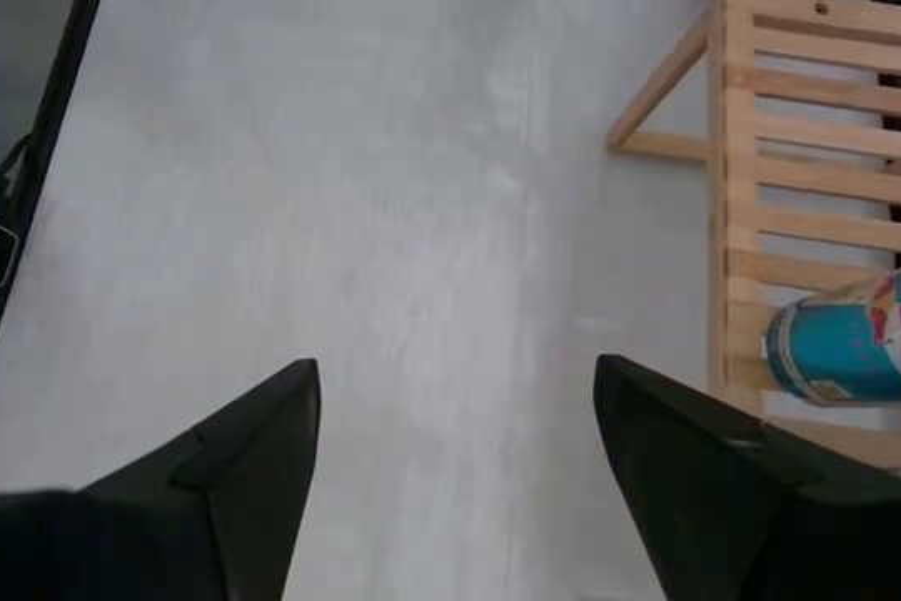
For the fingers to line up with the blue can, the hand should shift 163 millimetres right.
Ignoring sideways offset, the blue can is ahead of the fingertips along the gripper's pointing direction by 91 millimetres.
